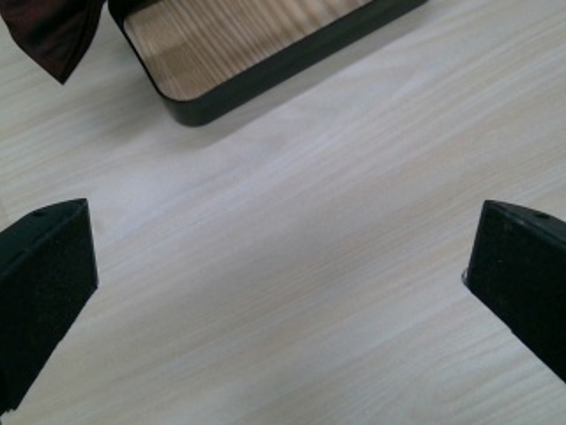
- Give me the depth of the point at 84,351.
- 19.9 centimeters
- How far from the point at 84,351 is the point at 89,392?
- 2.1 centimeters
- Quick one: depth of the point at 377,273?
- 21.3 centimeters
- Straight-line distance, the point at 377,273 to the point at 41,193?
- 20.4 centimeters
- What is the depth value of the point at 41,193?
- 22.3 centimeters
